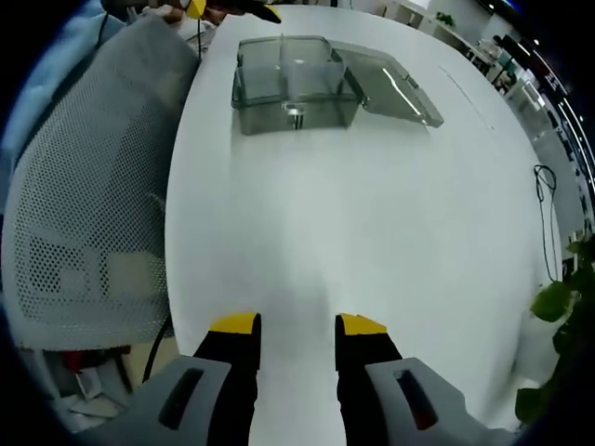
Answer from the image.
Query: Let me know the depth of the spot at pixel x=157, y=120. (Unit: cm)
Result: about 19.2cm
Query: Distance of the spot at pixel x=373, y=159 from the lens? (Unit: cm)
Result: about 17.5cm
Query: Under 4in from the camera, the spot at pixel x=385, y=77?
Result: no
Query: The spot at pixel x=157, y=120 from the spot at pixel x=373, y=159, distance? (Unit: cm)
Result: about 28.3cm
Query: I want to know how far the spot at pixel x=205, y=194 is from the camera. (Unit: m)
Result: about 0.158m
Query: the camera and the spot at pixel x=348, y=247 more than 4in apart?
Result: yes
